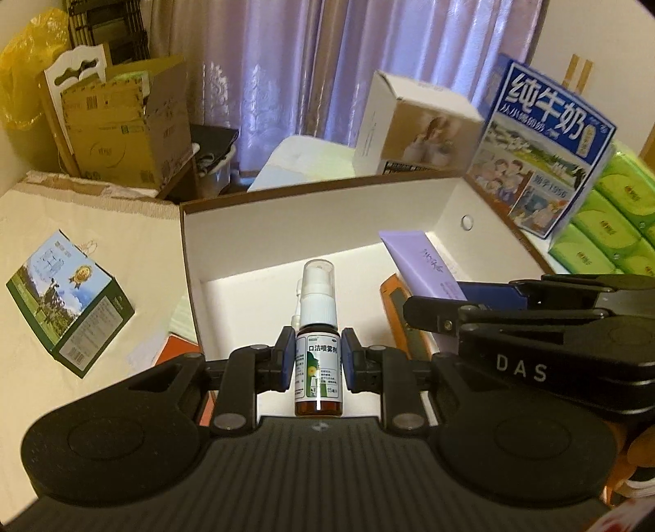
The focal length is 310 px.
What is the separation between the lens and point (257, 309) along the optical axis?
320 millimetres

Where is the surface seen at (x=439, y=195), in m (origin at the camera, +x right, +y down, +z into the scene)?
(0.158, -0.084, 0.374)

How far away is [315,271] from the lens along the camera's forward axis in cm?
16.8

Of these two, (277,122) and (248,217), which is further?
(277,122)

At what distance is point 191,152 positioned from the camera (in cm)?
107.5

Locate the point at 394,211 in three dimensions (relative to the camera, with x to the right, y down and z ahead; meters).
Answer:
(0.091, -0.058, 0.363)

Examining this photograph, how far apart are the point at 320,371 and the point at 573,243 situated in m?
0.54

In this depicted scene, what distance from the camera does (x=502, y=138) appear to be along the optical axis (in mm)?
396

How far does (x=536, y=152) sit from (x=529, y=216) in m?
0.13

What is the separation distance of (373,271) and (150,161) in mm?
819

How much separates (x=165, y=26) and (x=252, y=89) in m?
0.62

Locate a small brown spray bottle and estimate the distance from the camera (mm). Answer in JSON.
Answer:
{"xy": [317, 381], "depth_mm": 126}

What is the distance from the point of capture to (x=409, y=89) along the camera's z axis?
34.1 cm

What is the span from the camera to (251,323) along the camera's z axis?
0.31 metres

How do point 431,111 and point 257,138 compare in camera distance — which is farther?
point 257,138

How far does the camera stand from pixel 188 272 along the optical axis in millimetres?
208

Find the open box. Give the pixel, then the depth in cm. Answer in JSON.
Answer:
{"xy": [287, 229], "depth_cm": 31.5}

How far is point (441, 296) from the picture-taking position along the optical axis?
16.3cm

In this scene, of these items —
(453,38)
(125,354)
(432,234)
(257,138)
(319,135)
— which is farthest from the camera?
(257,138)
